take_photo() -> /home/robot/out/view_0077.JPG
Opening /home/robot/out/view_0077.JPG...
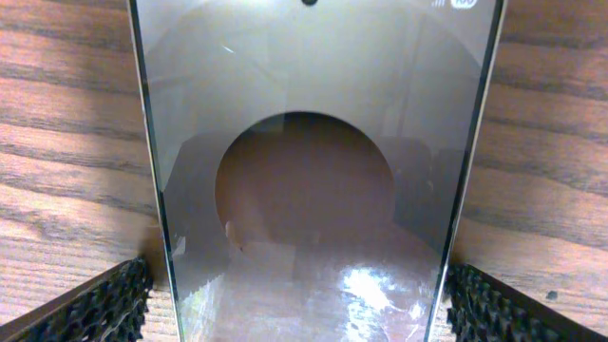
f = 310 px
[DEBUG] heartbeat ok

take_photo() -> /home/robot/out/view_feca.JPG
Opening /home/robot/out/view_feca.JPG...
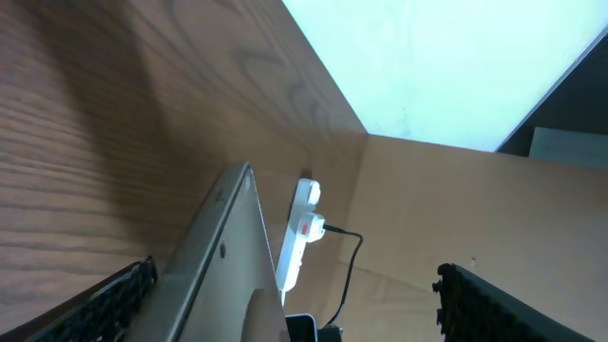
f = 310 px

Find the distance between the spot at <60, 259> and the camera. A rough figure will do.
Its depth is about 0.22m.
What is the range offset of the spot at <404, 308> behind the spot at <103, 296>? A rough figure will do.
Around 0.78m, I think.
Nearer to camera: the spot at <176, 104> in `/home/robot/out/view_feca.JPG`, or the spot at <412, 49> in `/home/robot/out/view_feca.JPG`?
The spot at <176, 104> in `/home/robot/out/view_feca.JPG`.
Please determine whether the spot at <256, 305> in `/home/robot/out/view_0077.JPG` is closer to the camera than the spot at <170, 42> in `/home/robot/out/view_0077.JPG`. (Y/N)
N
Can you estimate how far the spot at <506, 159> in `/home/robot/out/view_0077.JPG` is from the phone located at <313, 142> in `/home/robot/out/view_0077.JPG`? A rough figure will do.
I get 0.05m.
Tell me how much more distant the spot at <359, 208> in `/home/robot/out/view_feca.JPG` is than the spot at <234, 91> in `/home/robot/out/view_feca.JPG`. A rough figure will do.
My estimate is 0.59m.
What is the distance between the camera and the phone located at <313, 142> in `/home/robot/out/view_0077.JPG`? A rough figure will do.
I'd estimate 0.08m.
